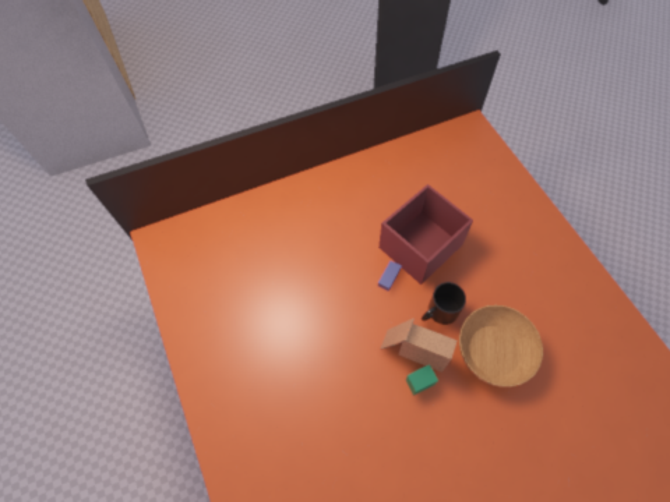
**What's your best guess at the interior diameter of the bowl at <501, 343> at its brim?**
0.188 m

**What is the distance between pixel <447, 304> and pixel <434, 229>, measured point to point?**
0.219 m

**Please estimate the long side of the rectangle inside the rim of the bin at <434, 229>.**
0.157 m

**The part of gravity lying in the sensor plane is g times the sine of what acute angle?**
28 degrees

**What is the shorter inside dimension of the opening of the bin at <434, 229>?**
0.138 m

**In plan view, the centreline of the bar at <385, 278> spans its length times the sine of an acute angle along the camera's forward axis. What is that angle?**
61 degrees

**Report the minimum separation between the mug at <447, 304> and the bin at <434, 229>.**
0.046 m

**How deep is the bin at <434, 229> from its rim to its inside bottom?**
0.118 m

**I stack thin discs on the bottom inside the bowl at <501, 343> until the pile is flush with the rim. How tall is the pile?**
0.053 m

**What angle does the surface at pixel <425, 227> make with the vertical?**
89 degrees

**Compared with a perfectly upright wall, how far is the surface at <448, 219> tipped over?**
0 degrees

